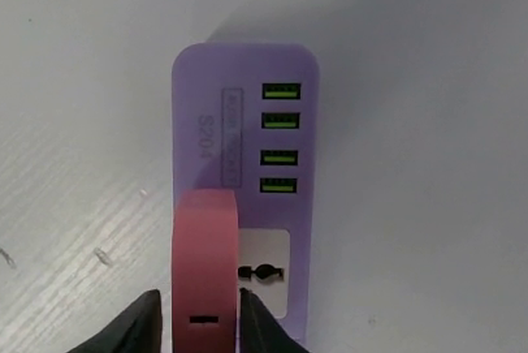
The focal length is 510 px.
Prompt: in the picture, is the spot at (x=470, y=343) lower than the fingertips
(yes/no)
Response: yes

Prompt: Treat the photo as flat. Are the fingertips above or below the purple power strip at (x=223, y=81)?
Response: below

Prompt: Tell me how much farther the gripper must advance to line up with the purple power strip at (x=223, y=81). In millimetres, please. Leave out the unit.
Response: 67

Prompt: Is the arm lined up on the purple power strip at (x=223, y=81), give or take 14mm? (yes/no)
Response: no

